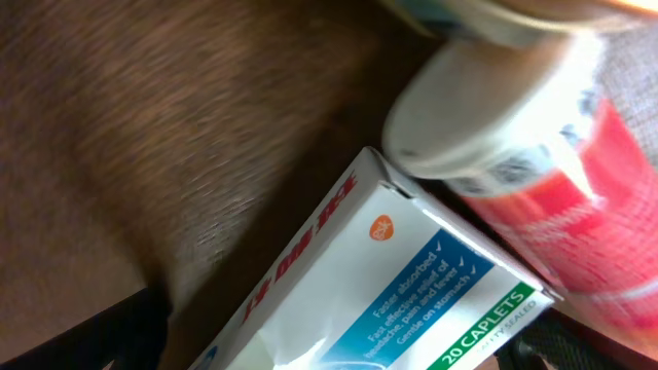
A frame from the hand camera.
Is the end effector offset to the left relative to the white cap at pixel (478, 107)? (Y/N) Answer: Y
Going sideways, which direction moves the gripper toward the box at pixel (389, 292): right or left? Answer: right
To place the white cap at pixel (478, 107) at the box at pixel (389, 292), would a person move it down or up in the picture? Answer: down
